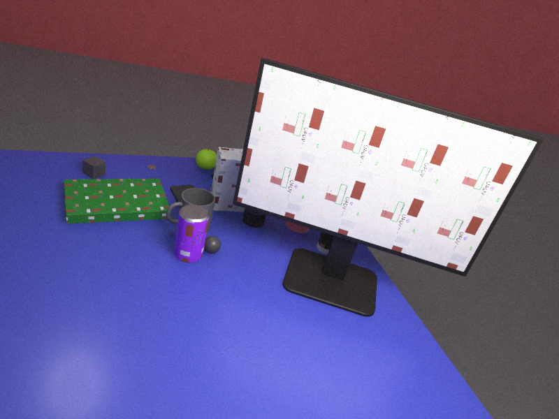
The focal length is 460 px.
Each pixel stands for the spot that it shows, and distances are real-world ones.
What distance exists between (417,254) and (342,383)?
33.0cm

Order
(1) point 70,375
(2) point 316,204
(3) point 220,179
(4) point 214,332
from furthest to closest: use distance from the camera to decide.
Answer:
(3) point 220,179 > (2) point 316,204 > (4) point 214,332 > (1) point 70,375

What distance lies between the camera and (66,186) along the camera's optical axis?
115.6 centimetres

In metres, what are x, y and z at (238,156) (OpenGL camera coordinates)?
(-0.106, 0.137, -1.204)

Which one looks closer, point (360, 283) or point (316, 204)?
point (316, 204)

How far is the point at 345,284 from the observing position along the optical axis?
110.1 cm

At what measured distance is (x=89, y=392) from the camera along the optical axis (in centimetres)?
74.7

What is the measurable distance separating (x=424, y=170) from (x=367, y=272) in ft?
1.120

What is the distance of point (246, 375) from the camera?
0.839 m

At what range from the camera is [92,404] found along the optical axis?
2.397ft

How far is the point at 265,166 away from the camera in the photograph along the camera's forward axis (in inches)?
39.20

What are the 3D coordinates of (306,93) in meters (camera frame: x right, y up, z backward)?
(0.052, 0.225, -0.899)

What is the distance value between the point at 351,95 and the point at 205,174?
652 millimetres

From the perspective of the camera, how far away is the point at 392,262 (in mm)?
2386

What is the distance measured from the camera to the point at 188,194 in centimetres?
116.0

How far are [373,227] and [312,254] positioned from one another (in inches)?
8.49

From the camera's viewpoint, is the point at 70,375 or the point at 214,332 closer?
the point at 70,375

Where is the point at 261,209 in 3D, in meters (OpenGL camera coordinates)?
(-0.041, 0.001, -1.051)

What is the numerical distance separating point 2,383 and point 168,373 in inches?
10.02

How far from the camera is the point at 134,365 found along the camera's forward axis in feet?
2.643

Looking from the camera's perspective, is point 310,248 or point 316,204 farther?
point 310,248

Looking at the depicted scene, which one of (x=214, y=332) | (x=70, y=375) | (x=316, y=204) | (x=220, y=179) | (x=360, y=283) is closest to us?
(x=70, y=375)

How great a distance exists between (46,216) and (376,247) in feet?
2.525
